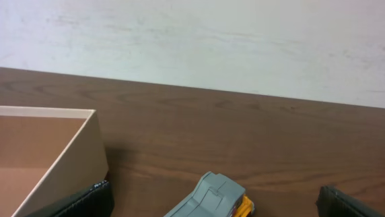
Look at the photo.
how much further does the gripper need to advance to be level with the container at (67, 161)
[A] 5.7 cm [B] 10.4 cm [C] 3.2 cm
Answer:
B
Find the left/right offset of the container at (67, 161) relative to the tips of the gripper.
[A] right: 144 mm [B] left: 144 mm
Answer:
B
